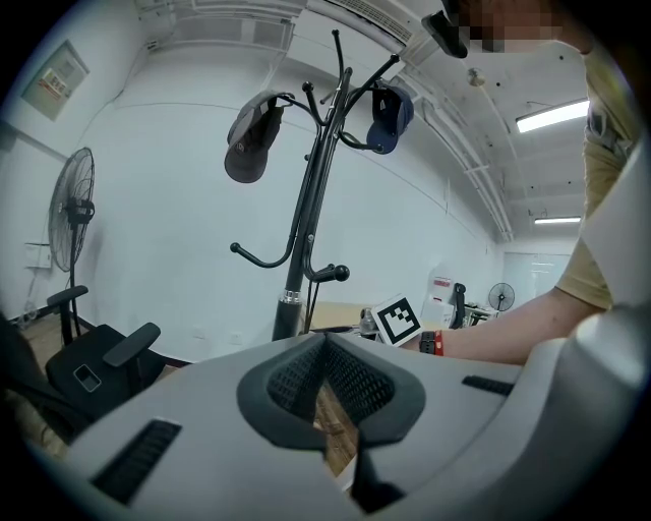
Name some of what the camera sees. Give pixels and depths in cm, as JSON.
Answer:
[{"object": "white wall", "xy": [183, 233], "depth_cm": 82.2}]

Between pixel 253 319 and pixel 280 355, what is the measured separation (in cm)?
114.8

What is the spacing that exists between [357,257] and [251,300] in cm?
93.8

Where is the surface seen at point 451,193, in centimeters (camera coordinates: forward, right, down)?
(203.9, 210.4, -107.4)

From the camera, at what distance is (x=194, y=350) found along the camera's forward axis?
2.788 feet

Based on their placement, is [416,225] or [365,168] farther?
[416,225]

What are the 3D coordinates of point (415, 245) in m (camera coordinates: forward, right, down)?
(1.689, 1.084, -0.147)

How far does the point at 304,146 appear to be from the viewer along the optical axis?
3.688 ft

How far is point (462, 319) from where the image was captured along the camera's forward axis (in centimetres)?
195.3

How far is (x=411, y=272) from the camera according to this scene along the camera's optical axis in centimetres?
168.1

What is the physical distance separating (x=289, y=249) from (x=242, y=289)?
89.1 cm

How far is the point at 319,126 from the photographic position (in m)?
0.301

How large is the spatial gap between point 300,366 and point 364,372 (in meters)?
0.037

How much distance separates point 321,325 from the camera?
785 millimetres

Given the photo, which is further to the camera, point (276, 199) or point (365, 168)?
point (365, 168)

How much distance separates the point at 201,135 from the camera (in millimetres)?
798

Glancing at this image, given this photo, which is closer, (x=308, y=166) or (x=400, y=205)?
(x=308, y=166)

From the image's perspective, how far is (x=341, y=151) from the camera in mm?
1252
